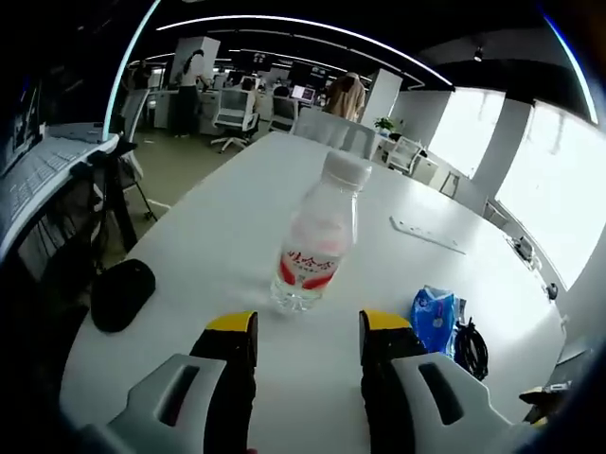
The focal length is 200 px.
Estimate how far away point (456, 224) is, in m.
0.650
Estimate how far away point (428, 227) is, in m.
0.517
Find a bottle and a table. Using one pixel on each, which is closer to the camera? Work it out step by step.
Bottle: pixel (317, 236), depth: about 14.1 cm
Table: pixel (226, 227), depth: about 28.7 cm
Depths: 14.1 < 28.7
Closer to the camera: bottle
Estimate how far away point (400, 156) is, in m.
2.879
